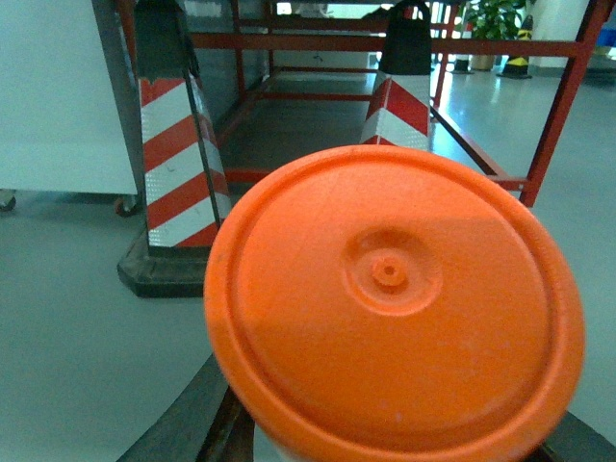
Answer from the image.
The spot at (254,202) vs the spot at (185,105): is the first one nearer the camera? yes
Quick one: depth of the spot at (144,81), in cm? 82.3 centimetres
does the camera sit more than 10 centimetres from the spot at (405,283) no
